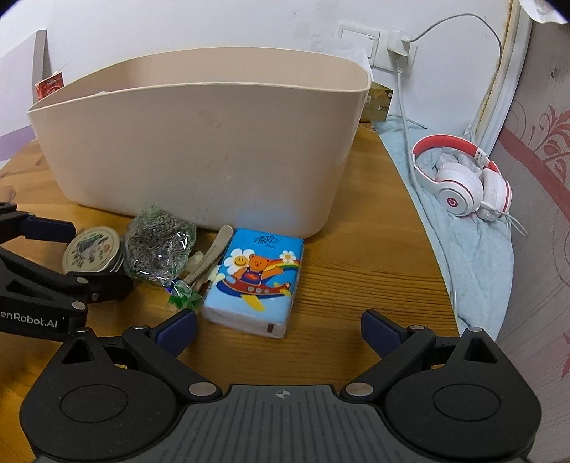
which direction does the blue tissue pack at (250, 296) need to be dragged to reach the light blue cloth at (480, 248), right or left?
right
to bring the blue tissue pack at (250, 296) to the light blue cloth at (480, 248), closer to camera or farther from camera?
farther
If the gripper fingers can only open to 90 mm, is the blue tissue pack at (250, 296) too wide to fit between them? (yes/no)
no
